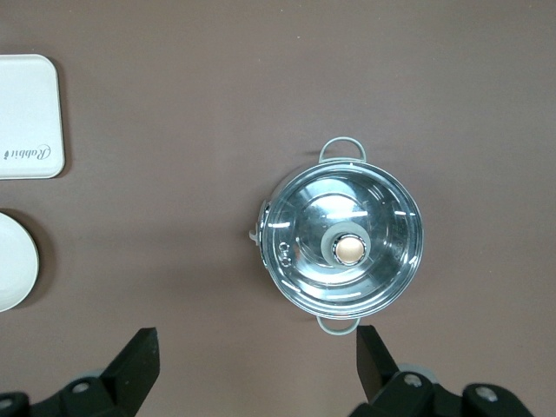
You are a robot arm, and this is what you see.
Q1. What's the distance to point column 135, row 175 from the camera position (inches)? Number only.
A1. 24.6

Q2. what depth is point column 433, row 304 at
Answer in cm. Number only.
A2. 64.9

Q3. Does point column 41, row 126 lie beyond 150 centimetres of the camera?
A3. no

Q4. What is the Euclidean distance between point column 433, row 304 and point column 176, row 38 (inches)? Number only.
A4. 27.2

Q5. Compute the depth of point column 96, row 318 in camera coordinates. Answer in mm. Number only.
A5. 652

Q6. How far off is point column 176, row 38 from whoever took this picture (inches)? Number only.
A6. 23.6

